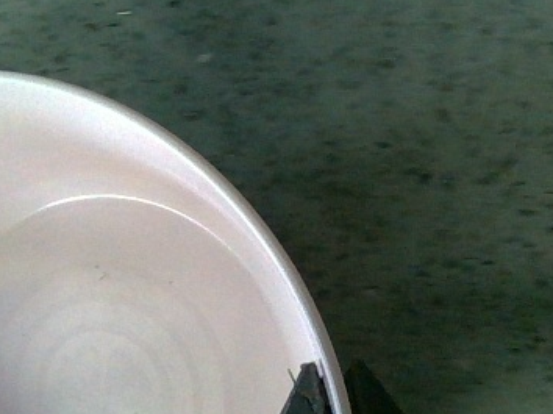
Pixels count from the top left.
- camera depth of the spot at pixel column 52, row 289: 13.9 centimeters
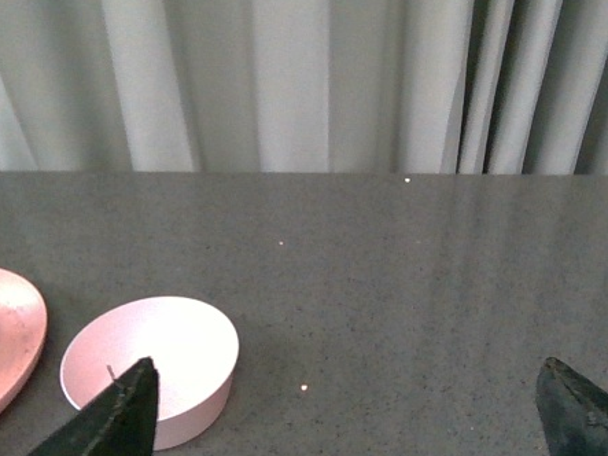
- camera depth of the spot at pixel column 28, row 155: 71.9 centimeters
